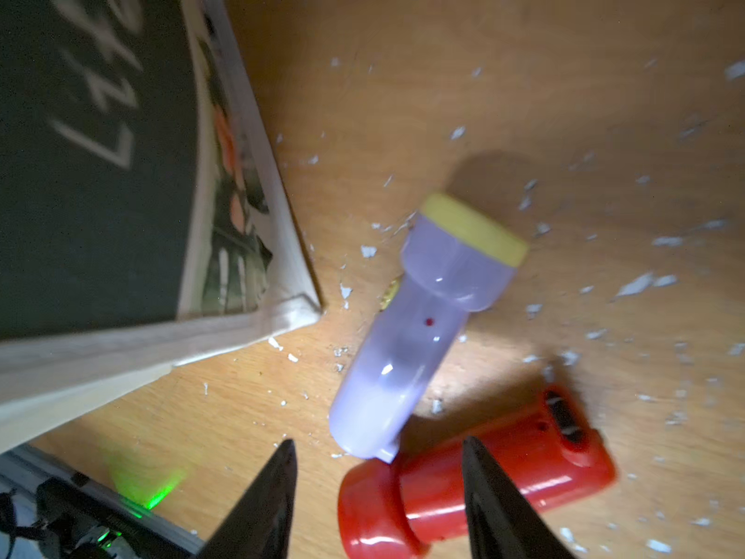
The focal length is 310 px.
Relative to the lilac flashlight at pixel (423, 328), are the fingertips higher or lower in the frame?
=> lower
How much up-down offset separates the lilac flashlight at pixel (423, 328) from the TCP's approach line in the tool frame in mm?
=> 16 mm up
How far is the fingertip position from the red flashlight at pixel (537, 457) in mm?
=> 69 mm
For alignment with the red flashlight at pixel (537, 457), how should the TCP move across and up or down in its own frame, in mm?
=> 61 mm to the right, 25 mm down
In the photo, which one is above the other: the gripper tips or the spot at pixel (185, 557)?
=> the gripper tips
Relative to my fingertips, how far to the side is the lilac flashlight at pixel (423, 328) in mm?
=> 17 mm to the right
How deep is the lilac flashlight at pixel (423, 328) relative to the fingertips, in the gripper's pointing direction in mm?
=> 41 mm
